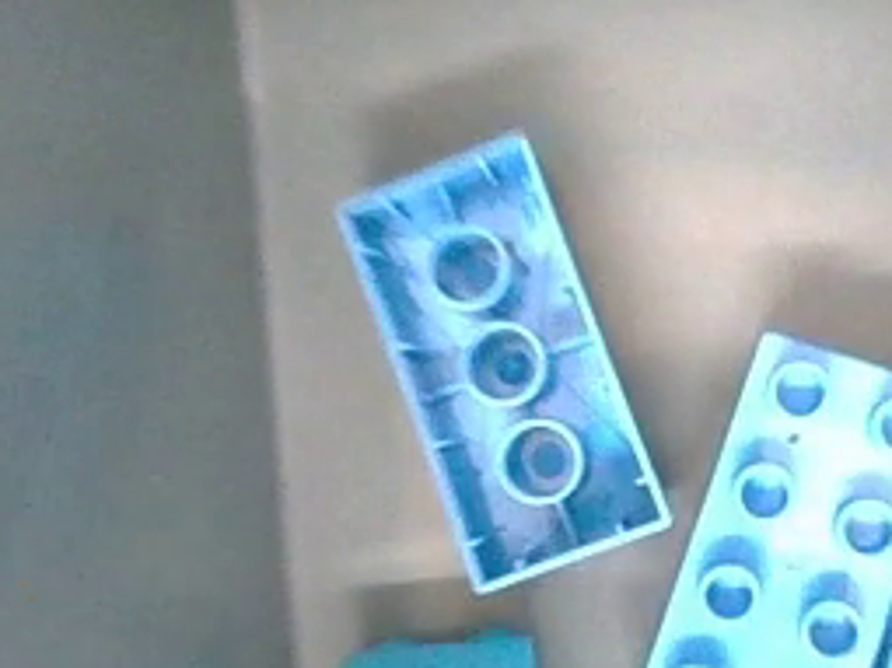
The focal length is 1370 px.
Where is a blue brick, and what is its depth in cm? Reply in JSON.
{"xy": [547, 480], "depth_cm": 21.5}
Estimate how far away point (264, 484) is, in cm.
22.9
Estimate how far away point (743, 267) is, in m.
0.227
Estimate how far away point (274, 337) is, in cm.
23.8
